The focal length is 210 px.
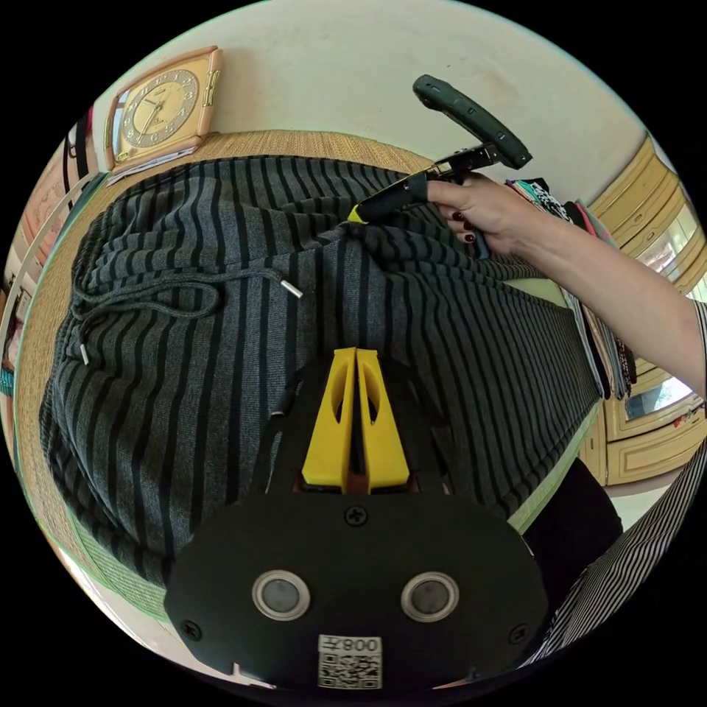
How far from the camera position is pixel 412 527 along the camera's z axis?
4.4 cm

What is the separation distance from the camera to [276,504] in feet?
0.16

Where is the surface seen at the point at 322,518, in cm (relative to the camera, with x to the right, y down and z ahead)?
(-1.0, 4.3, 4.6)

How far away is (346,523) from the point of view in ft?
0.15

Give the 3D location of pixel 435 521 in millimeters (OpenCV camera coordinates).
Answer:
(22, 44, 44)

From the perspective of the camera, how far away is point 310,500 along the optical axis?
51 mm

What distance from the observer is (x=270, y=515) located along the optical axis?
0.05 m

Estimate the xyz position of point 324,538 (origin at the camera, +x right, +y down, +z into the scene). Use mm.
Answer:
(-9, 46, 42)

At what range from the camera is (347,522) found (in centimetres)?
4.6

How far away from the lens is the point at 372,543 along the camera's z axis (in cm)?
4.1

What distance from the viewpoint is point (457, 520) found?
44 millimetres

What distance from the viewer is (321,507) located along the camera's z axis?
4.9 centimetres
